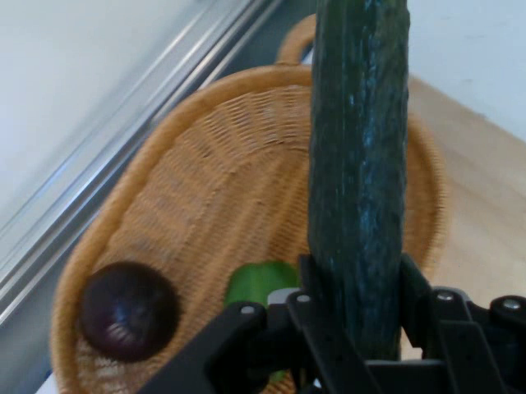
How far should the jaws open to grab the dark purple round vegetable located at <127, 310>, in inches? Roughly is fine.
About 3 in.

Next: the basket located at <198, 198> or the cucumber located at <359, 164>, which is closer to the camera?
The cucumber.

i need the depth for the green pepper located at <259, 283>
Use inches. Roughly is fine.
About 15 in.

